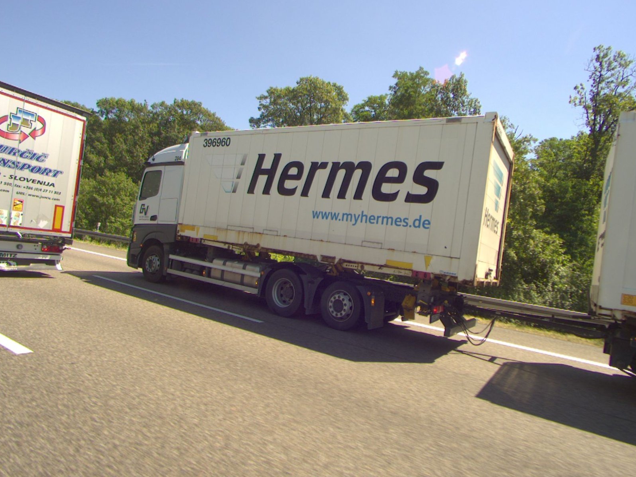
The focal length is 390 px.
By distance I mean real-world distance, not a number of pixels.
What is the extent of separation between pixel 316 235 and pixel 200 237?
11.4 feet

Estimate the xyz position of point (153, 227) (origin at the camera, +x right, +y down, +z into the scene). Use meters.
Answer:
(-4.55, -0.28, 11.06)

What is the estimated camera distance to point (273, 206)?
8580mm

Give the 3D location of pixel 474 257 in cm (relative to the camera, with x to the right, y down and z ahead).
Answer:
(250, 29, 617)

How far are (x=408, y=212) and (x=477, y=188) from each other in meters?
1.21

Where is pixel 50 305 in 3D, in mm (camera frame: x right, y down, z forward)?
(-4386, 1066, 6595)

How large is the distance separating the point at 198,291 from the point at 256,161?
3.77 m

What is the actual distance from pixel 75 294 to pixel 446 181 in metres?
7.28

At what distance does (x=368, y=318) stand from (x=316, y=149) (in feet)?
11.3

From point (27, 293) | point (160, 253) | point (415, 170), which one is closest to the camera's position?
point (415, 170)

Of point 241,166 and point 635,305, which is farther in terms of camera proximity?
point 241,166

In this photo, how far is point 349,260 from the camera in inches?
297

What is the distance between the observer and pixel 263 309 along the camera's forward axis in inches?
344

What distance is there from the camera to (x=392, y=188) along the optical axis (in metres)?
7.07

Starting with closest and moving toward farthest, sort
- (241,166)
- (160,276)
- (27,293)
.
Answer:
(27,293) → (241,166) → (160,276)

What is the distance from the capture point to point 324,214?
7842 mm

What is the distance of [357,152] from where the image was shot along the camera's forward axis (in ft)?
24.7

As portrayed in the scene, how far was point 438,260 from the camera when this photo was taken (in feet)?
21.3

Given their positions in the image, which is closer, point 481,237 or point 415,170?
point 481,237

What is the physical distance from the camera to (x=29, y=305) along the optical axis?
640 cm

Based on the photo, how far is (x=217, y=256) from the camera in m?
10.3

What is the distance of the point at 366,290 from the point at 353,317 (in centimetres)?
58
